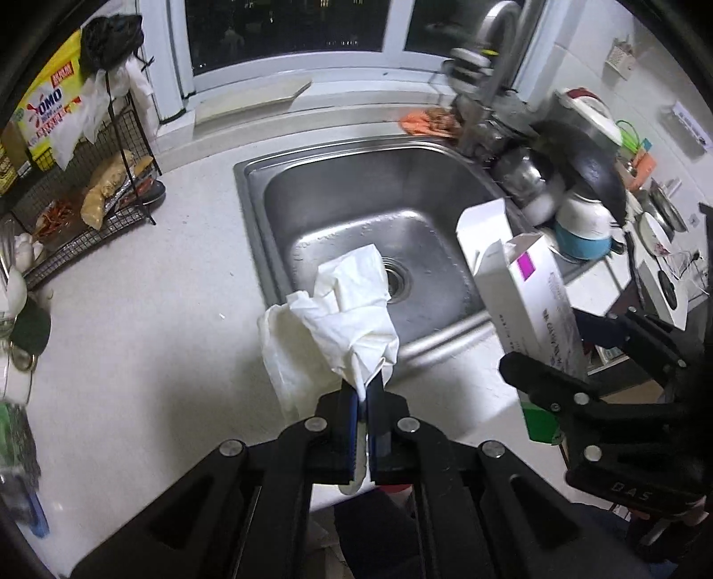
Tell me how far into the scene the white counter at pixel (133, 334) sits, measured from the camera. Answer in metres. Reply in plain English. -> Estimated at 0.237 m.
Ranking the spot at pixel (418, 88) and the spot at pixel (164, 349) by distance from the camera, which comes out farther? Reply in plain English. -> I think the spot at pixel (418, 88).
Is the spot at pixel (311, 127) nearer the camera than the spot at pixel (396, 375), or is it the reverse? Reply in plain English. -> The spot at pixel (396, 375) is closer to the camera.
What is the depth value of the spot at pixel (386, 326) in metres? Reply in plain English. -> 0.115 m, roughly.
